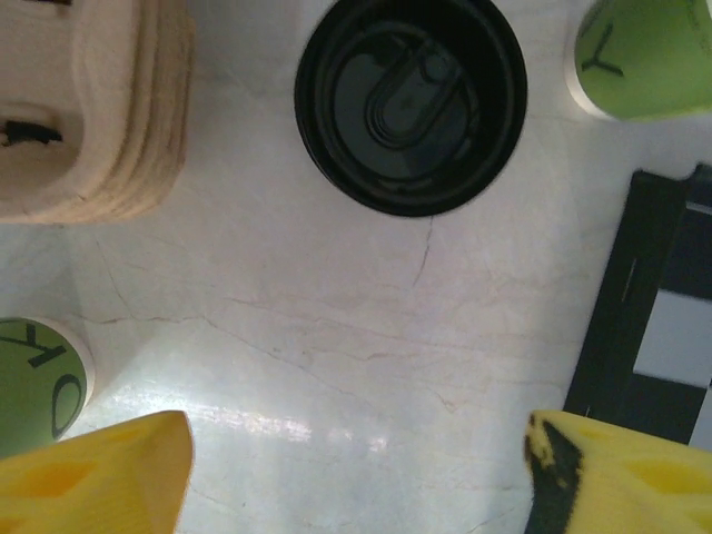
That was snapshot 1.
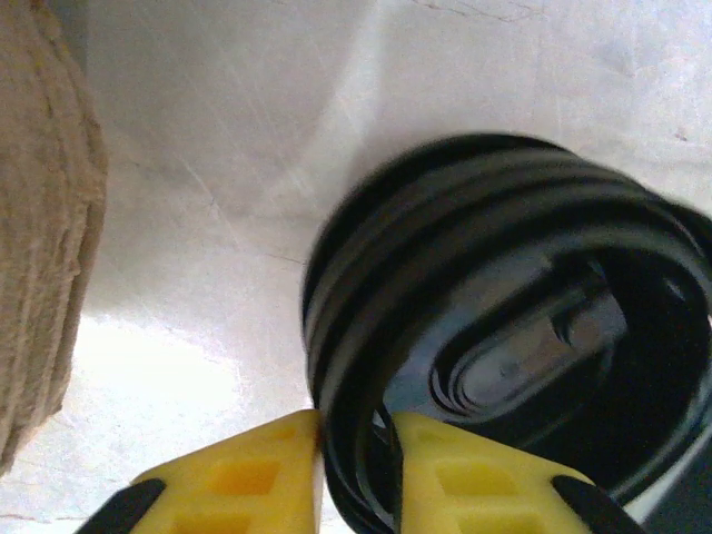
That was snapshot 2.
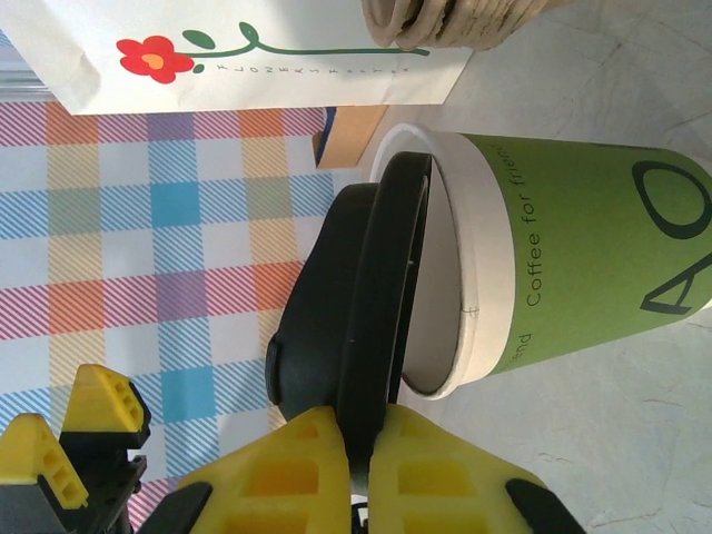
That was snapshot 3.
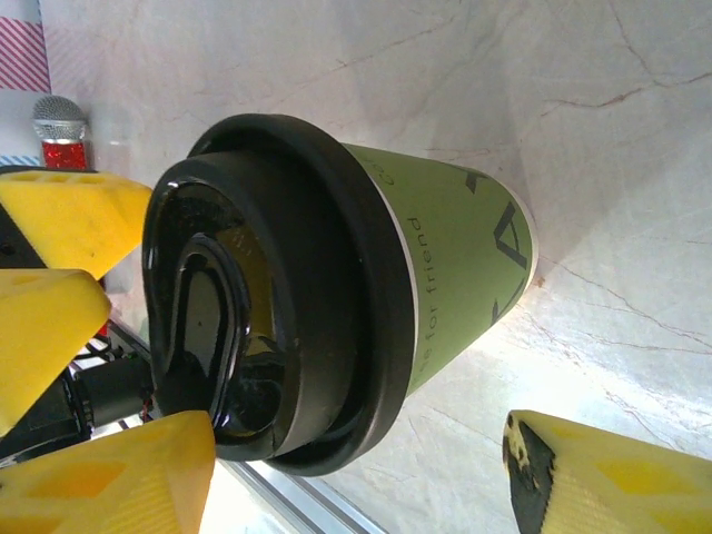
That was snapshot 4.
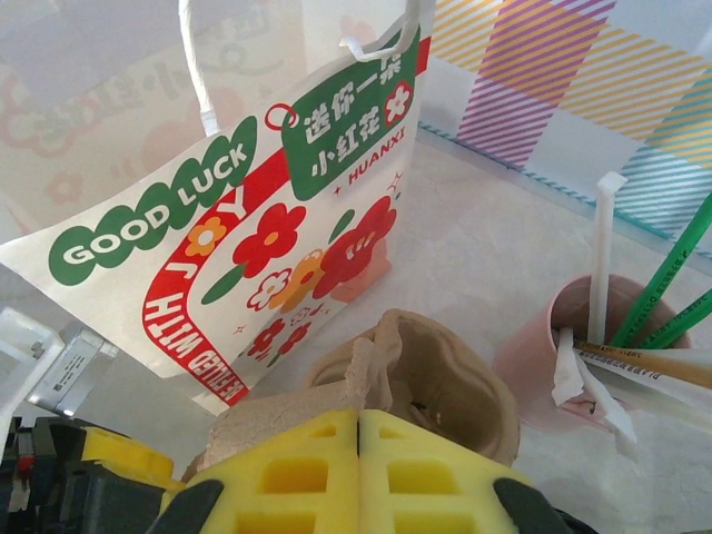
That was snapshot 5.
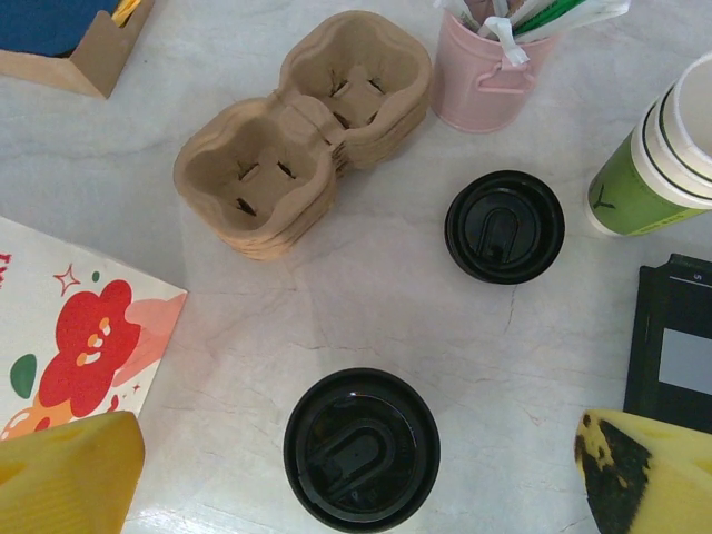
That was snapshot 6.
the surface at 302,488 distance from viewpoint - 23.7 centimeters.
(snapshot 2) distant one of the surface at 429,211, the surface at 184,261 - The surface at 184,261.
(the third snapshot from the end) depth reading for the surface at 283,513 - 33.1 centimeters.
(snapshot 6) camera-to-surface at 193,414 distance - 36.3 centimeters.
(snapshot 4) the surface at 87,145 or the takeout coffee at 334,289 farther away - The surface at 87,145.
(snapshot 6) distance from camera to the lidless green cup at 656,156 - 27.5 centimeters.
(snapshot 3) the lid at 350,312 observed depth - 8.4 centimeters.
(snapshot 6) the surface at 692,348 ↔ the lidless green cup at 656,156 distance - 14.8 centimeters.
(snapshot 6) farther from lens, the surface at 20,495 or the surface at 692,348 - The surface at 692,348.
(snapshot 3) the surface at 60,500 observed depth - 25.0 centimeters.
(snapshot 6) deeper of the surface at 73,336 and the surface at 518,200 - The surface at 518,200.
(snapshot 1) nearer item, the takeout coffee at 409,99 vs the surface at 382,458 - The takeout coffee at 409,99.
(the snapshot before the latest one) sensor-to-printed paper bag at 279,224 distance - 21.7 centimeters.
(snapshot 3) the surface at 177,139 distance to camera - 85.0 centimeters.
